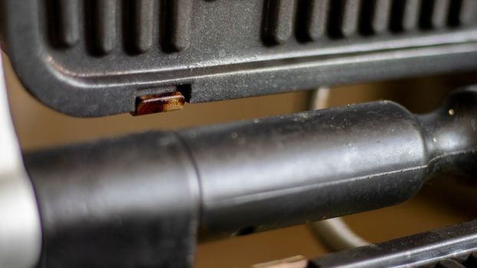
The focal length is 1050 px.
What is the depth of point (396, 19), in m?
0.32
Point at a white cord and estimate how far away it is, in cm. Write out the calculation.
Pixel: (336, 225)
Edge pixels: (317, 89), (339, 250)
Size in the image = √((339 − 317)² + (250 − 89)²) = 162 px
Physical size ≈ 5.5 cm
Depth = focal length × physical size / size in the image = 1050 × 5.5 / 162 = 35.6 cm
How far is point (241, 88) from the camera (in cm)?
29.2
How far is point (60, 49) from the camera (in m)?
0.27
